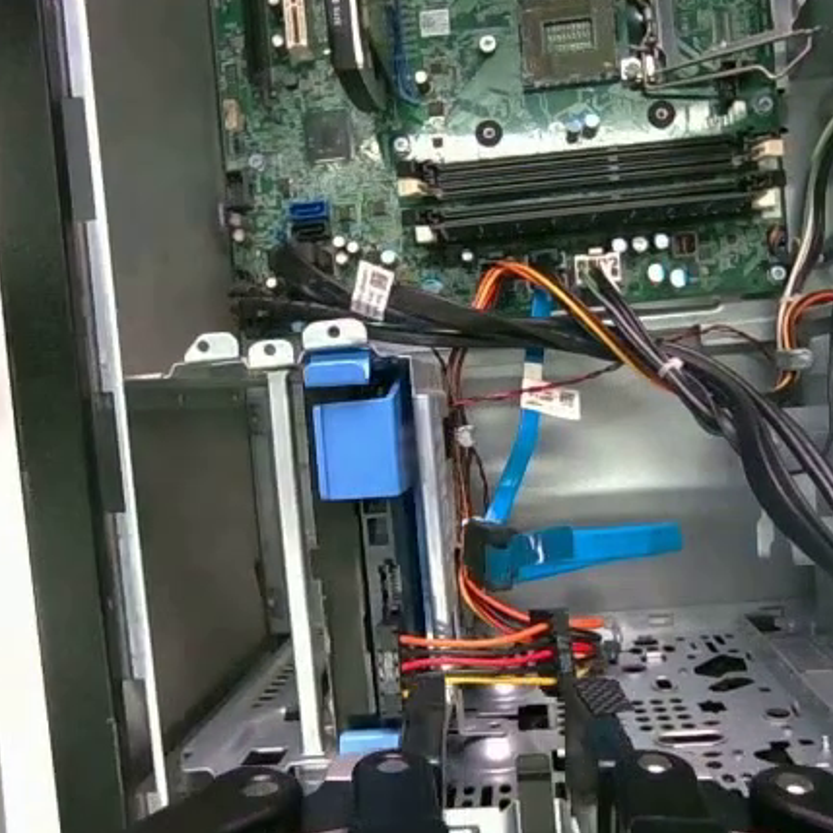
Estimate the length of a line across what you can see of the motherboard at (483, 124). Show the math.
Actual span: about 24.4 cm
Edges: (222, 124), (779, 124)
Span in pixels = 779 - 222 = 557 px
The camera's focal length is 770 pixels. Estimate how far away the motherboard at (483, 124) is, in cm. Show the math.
Distance = focal length * actual span / span in pixels = 770 * 24.4 / 557 = 33.7 cm
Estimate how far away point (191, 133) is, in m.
0.309
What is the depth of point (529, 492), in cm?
36.2
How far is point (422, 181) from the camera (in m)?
0.326
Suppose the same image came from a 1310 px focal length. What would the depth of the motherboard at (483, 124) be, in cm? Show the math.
Distance = focal length * actual span / span in pixels = 1310 * 24.4 / 557 = 57.4 cm
